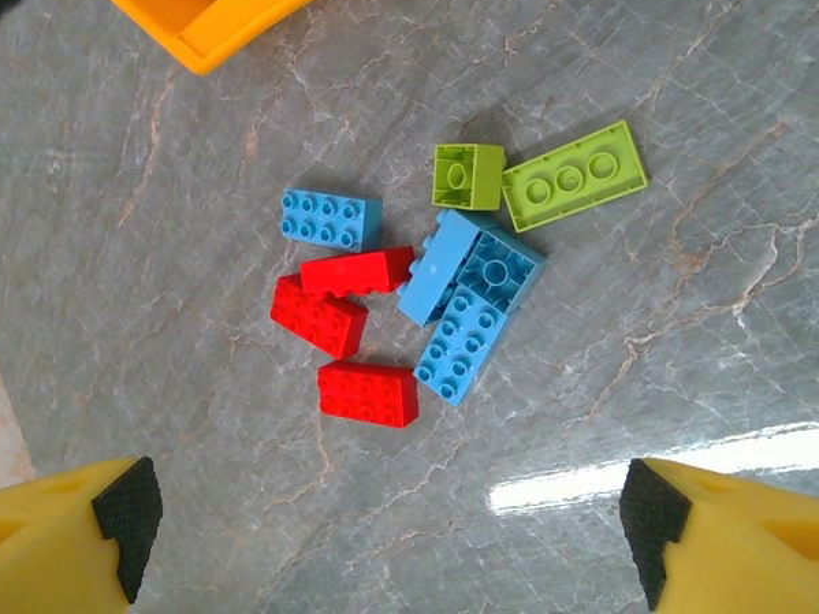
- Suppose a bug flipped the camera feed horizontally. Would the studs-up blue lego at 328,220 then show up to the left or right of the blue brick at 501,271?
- Right.
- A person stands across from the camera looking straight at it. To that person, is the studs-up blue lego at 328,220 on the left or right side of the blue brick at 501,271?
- Right.
